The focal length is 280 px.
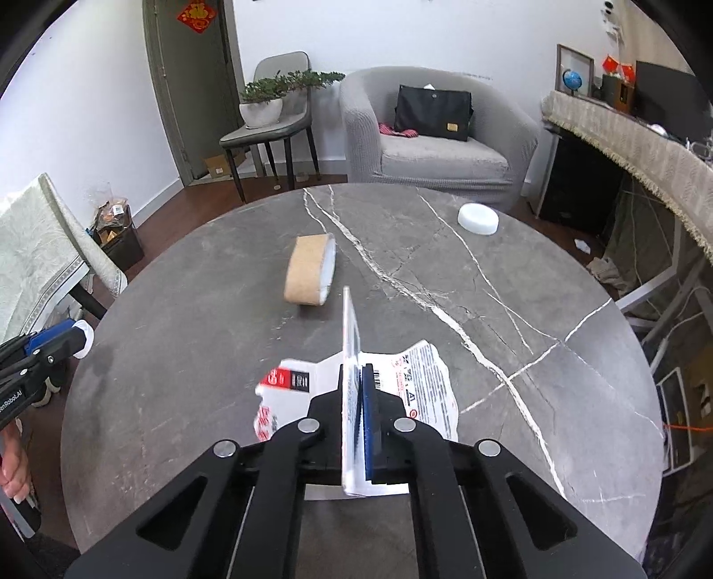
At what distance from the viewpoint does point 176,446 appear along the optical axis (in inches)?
4.56

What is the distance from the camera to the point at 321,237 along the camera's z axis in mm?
181

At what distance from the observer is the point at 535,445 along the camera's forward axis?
0.342 feet

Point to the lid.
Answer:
[88,342]

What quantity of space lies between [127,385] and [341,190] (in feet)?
0.93

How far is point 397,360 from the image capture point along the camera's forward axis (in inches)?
5.54

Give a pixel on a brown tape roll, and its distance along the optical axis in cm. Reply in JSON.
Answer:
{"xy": [308, 277], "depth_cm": 16.0}

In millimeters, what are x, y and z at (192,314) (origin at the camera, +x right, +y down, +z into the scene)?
(-125, 11, 183)

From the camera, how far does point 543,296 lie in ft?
0.56

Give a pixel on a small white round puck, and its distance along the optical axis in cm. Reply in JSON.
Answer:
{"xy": [478, 219], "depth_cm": 22.4}

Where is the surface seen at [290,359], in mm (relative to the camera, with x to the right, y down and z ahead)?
(-38, 34, 154)

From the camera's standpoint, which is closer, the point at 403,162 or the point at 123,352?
the point at 123,352

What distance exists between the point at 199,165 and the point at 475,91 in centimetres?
220.8

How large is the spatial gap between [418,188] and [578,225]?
1429 millimetres

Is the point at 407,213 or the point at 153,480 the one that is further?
the point at 407,213

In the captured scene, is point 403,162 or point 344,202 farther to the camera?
point 403,162

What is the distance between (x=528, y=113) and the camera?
984mm

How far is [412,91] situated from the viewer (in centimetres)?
90.0

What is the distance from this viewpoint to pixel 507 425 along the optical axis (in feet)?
0.38

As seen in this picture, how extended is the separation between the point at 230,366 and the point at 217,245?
14.3 cm
